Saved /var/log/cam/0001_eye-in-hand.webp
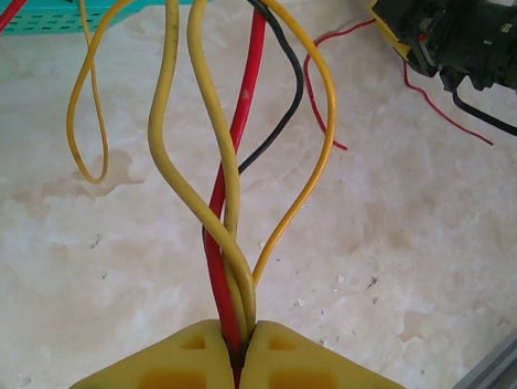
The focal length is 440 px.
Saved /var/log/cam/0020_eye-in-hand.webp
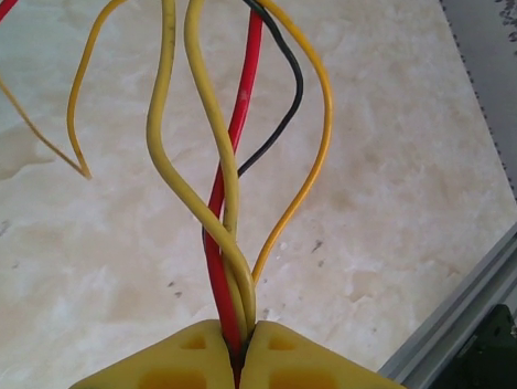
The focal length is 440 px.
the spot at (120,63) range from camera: 11.7 inches
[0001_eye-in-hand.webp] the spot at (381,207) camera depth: 16.4 inches
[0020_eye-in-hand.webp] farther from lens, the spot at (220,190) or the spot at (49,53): the spot at (49,53)
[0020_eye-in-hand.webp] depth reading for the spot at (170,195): 12.0 inches
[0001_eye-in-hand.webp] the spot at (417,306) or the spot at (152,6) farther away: the spot at (417,306)
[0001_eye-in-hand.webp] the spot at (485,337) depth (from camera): 18.6 inches
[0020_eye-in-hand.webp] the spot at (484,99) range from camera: 26.8 inches
